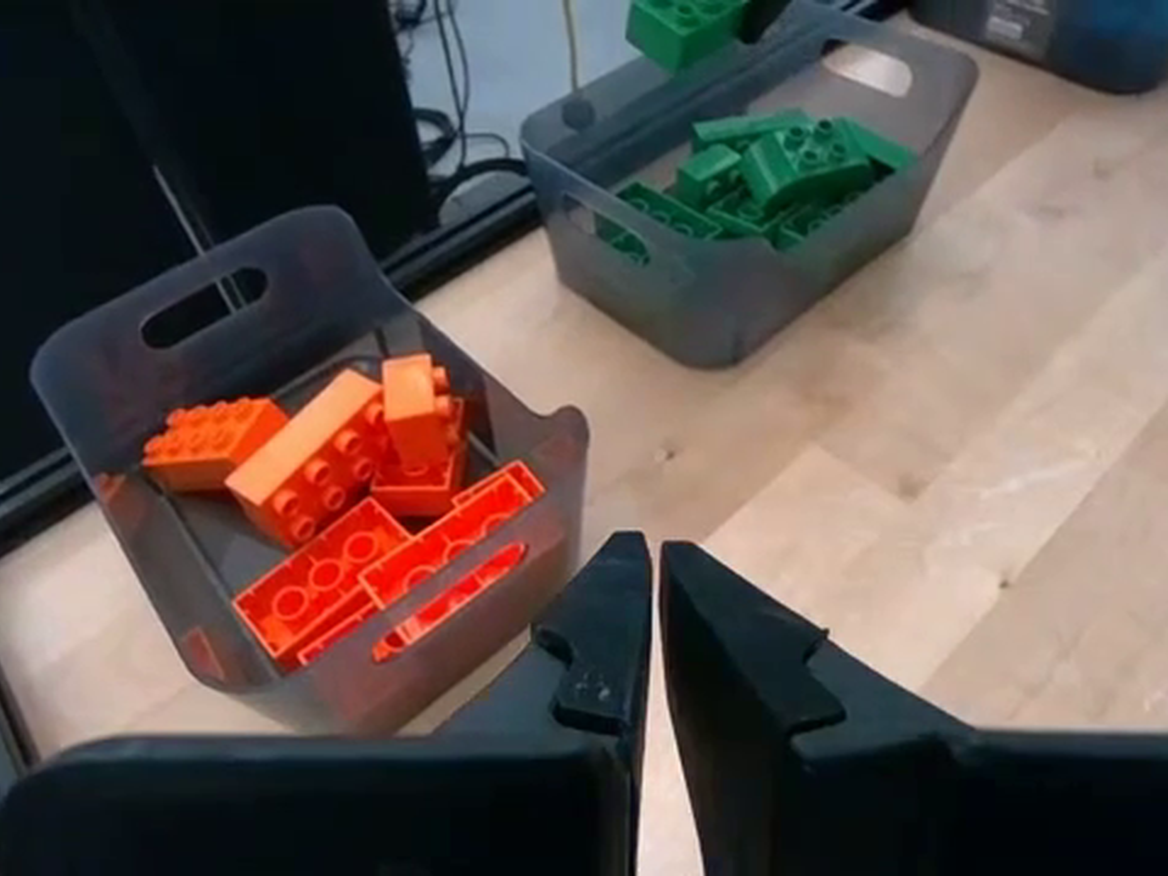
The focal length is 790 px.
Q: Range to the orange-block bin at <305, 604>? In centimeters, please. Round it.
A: 29 centimeters
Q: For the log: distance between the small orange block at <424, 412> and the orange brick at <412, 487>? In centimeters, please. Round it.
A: 4 centimeters
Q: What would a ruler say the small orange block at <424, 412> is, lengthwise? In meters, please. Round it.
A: 0.04 meters
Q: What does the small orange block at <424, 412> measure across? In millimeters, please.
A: 25 millimeters
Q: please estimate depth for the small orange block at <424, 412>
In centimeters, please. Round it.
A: 30 centimeters
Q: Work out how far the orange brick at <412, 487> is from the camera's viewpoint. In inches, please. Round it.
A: 12 inches
